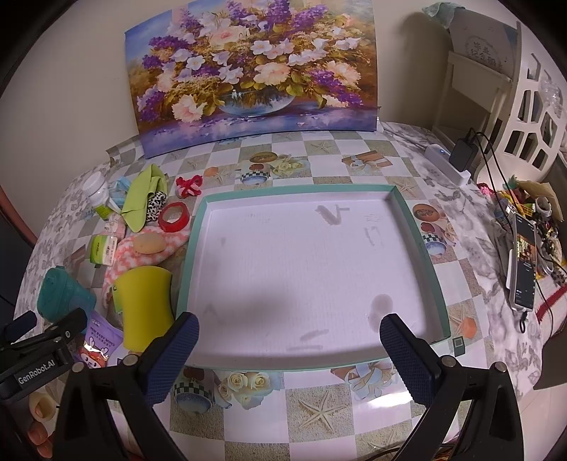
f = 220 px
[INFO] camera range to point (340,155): 15in
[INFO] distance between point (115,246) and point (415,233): 17in
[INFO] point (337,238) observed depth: 11in
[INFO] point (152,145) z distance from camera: 17in
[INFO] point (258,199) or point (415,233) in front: point (415,233)
